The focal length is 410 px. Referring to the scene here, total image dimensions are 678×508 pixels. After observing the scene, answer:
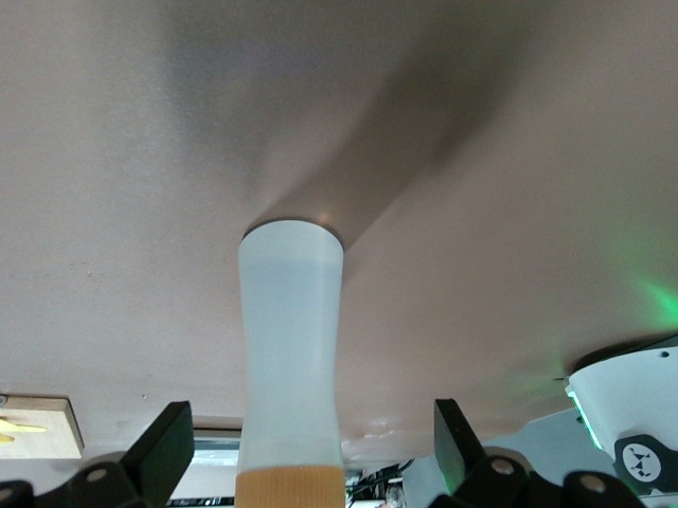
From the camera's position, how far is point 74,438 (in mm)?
626

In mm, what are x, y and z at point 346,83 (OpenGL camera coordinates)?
(2, 77, -181)

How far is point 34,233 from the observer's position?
252 millimetres

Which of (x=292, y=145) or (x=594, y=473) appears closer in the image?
(x=594, y=473)

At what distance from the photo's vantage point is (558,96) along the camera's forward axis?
0.193m

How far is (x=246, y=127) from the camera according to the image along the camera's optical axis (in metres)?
0.197

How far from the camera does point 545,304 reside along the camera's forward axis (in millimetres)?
379

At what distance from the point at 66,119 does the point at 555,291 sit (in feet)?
1.222

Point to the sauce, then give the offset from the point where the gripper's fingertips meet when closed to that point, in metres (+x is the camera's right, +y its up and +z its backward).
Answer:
(289, 372), offset (-0.017, -0.002, -0.053)

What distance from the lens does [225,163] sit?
0.215m

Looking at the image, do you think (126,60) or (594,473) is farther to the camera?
(126,60)

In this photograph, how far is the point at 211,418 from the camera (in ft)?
2.143

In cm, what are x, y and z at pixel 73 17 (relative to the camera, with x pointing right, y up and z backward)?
(-10.0, 8.9, -15.2)

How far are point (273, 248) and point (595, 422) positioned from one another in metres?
0.480

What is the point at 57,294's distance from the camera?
31.3 centimetres

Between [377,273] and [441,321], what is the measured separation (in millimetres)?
117

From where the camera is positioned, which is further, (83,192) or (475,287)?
(475,287)

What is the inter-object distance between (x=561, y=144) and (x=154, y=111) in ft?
0.677
